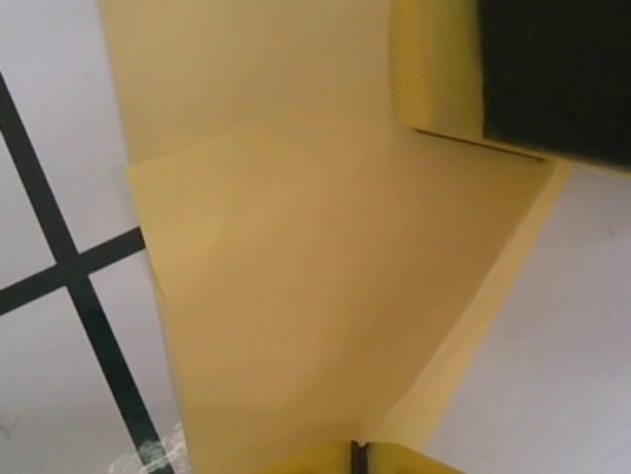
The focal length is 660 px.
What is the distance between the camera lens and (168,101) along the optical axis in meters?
0.119

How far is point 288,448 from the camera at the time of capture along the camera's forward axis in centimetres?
10.8

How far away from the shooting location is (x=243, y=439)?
0.355 ft

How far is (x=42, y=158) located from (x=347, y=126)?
0.053 m

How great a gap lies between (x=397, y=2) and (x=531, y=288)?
55 mm

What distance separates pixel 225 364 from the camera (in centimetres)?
11.0

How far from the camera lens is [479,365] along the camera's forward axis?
111mm

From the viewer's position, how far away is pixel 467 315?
4.42 inches

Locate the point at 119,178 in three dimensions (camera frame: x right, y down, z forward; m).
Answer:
(-0.034, -0.010, 0.116)

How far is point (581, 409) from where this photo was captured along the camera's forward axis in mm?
109

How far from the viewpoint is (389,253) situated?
11.4 centimetres

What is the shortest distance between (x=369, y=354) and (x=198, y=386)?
0.094 ft

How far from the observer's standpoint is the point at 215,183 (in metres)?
0.116

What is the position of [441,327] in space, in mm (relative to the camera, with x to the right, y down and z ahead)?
(21, 15, 112)

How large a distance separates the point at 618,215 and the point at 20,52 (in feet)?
0.363

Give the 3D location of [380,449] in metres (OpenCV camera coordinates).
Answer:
(0.009, 0.028, 0.088)

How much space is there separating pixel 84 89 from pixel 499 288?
8.1cm

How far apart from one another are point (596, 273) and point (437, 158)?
3.5 cm
